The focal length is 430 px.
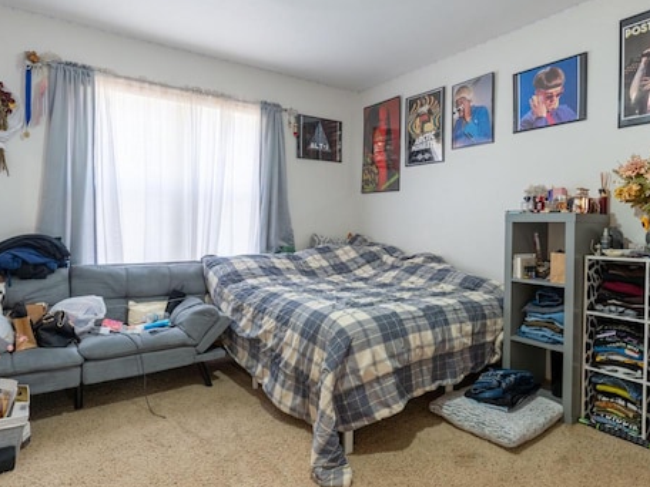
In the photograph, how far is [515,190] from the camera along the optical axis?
3.08 m

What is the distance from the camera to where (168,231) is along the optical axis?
3.84m

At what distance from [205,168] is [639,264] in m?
3.42

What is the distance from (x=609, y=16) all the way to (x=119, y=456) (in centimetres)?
376

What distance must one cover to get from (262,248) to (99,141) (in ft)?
5.21

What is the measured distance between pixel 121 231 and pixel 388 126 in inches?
103

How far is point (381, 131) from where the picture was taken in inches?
173

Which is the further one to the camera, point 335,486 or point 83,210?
point 83,210

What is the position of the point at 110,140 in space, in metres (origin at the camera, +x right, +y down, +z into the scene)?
(-1.68, -0.83, 3.58)

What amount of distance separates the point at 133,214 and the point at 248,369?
1684 millimetres

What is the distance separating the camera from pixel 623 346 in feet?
7.20

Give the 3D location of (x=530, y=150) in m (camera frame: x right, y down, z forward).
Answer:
(1.53, -0.69, 2.97)

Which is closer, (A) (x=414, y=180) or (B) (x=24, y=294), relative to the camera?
(B) (x=24, y=294)

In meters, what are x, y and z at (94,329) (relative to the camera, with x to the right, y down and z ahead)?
(-1.50, 0.57, 3.03)

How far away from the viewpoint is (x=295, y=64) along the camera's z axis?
13.1 feet

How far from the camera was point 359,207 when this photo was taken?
4.75 metres

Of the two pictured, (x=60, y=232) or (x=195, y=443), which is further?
(x=60, y=232)

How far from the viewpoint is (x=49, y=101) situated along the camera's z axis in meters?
3.36

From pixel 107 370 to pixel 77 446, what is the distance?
1.58 feet

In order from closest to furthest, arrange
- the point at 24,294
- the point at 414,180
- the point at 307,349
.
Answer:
the point at 307,349
the point at 24,294
the point at 414,180

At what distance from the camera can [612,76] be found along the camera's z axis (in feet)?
8.15

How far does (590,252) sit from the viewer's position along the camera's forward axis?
2375mm

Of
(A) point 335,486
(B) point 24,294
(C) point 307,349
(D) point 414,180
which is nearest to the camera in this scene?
(A) point 335,486
